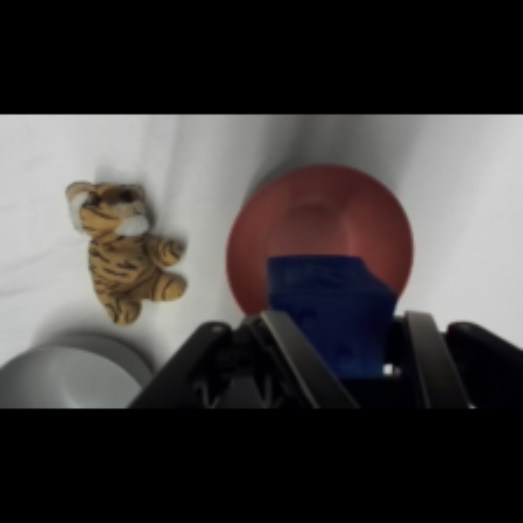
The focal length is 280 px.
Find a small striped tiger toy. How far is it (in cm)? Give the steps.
Location: (127, 248)
Edges: (113, 183), (150, 301)
Size in pixels = √((150 − 113)² + (301 − 183)²) = 124 px
Actual size ≈ 12.6 cm
Depth = focal length × actual size ÷ size in pixels = 280 × 12.6 ÷ 124 = 28.5 cm
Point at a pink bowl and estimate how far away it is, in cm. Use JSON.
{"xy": [307, 215], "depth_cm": 30.6}
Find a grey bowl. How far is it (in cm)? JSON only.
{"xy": [64, 374], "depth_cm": 34.6}
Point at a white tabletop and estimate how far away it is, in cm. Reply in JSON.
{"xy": [468, 187], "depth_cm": 31.2}
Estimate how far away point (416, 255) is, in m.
0.329
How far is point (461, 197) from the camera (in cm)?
31.4
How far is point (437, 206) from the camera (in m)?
0.316
